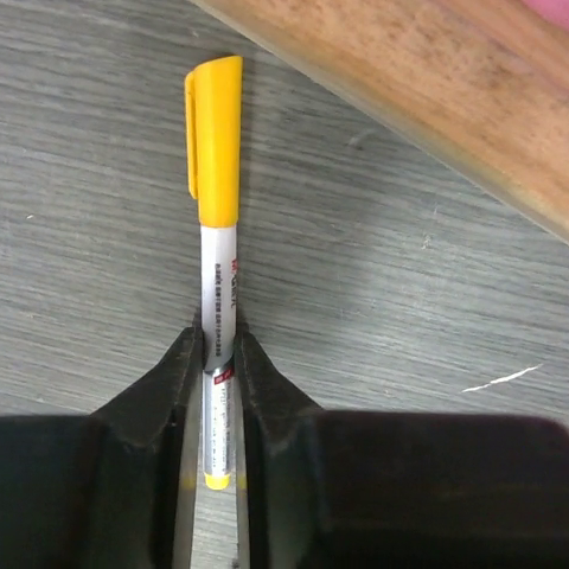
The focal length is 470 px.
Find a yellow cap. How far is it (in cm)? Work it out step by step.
Pixel: (215, 82)
Opposite edges: (209, 227), (214, 61)
Size in the image = √((214 - 209)² + (227 - 61)²) = 166 px
True size ≈ 4.1 cm
Distance from the camera = focal length · true size / size in the image = 470 · 4.1 / 166 = 11.6 cm
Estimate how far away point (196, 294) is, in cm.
14.6
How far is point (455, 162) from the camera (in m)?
0.080
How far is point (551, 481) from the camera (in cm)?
3.2
